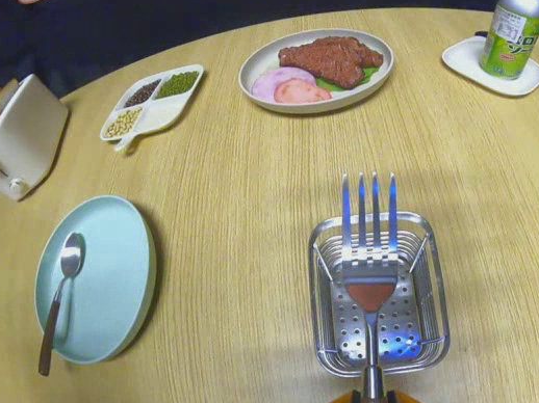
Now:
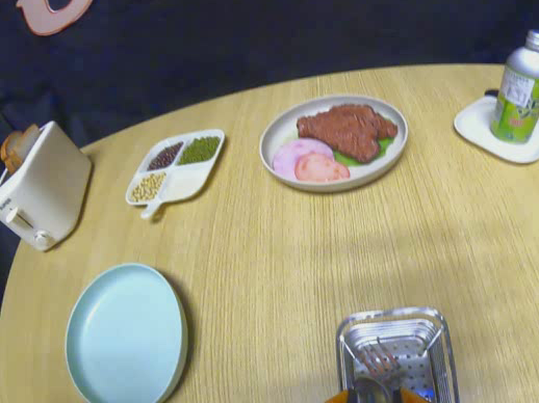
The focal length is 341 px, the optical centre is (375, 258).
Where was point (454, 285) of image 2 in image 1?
[439, 206]
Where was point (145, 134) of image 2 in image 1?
[123, 77]
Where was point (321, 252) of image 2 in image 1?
[298, 173]
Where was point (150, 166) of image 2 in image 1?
[126, 104]
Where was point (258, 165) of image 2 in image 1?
[237, 92]
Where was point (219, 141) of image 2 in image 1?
[197, 75]
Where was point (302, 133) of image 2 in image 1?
[283, 62]
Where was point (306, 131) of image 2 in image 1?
[288, 60]
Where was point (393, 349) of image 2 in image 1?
[374, 270]
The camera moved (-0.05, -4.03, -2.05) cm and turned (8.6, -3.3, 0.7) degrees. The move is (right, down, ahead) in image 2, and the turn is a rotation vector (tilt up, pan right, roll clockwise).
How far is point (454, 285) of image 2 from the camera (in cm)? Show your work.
In image 1: (439, 206)
Lens distortion: too large to triangulate
Estimated depth ~ 34.4 cm
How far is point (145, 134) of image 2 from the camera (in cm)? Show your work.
In image 1: (123, 77)
Lens distortion: too large to triangulate
Estimated depth ~ 56.4 cm
